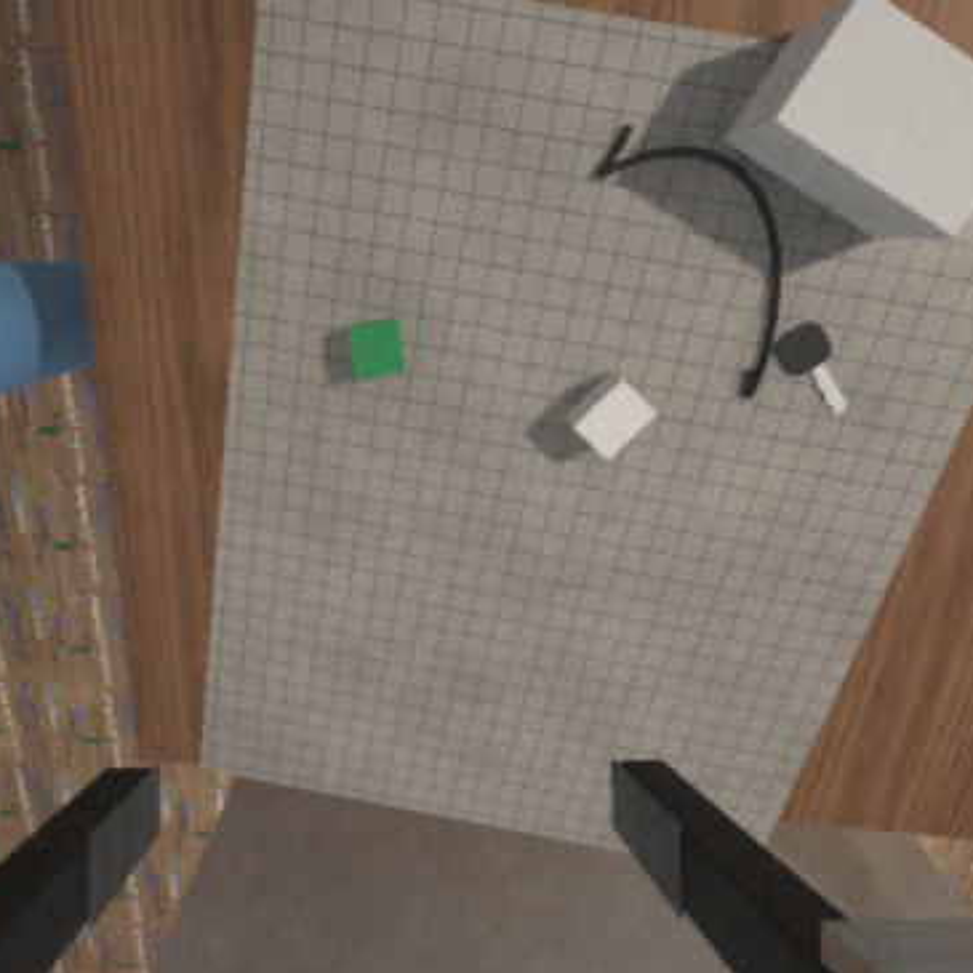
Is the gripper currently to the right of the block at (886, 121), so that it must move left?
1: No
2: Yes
1

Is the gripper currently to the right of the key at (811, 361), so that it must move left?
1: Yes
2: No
2

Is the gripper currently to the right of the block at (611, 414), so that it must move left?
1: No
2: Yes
1

